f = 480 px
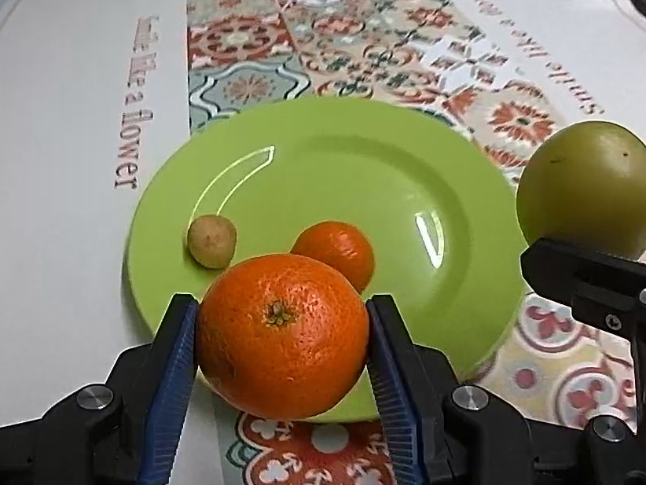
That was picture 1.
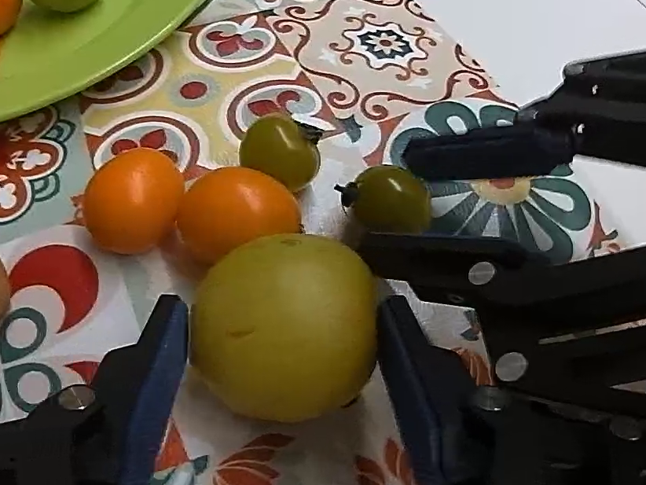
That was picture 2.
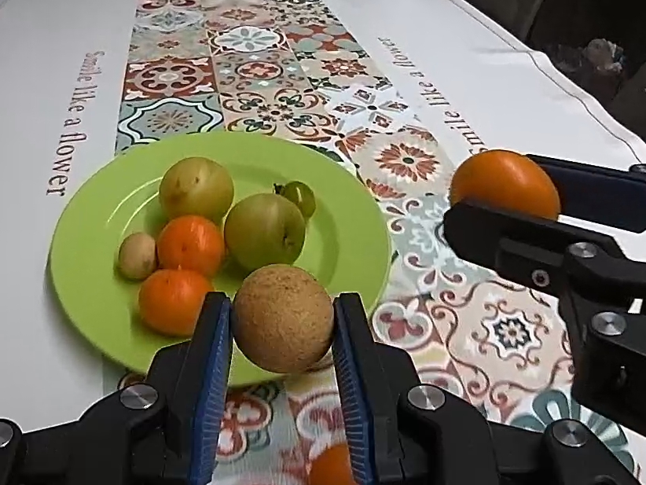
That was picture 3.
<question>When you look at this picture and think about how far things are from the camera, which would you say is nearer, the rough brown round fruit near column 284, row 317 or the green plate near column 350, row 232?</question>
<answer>The rough brown round fruit, it seems.</answer>
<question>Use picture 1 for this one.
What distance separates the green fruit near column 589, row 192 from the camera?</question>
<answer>I'd say 11.2 centimetres.</answer>
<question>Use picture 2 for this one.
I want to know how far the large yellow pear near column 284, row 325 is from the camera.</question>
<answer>Its depth is about 10.0 centimetres.</answer>
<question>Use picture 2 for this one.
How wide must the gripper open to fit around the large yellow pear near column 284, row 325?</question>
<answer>Somewhere near 4.3 centimetres.</answer>
